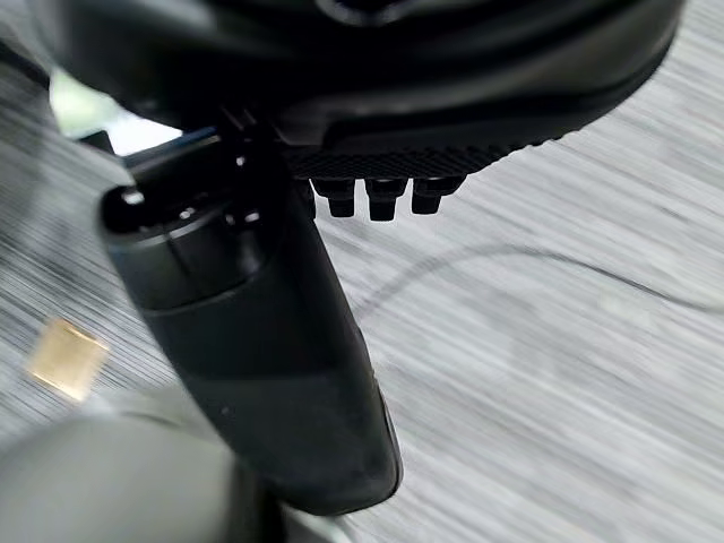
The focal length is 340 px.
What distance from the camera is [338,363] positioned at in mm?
71

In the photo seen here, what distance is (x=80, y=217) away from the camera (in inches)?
28.51

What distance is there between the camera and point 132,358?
0.66m

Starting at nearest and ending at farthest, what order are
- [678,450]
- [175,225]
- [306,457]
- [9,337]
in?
[175,225], [306,457], [678,450], [9,337]

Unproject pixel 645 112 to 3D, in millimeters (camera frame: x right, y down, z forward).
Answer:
(564, -335, 672)

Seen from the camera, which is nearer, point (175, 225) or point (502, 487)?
point (175, 225)

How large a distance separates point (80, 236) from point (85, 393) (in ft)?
1.05

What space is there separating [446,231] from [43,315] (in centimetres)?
82.9

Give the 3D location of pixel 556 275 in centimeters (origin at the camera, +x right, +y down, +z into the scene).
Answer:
(36.3, -1.1, 63.3)

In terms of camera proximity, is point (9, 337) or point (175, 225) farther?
point (9, 337)

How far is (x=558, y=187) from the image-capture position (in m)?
0.66

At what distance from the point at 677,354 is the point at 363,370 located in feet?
2.48

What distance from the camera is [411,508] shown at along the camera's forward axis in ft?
1.93

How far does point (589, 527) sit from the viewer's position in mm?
561

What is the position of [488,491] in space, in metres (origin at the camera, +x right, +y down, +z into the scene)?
(0.218, 0.360, 0.583)

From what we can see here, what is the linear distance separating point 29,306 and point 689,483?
49.80 inches

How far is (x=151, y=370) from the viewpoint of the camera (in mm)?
651

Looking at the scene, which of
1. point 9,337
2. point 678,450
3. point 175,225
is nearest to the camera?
point 175,225

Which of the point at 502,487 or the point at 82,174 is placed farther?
the point at 82,174

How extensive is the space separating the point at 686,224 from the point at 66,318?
1210mm

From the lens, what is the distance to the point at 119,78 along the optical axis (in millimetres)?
48

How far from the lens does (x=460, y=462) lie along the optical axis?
1.953 feet

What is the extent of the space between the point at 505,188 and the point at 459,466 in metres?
0.52
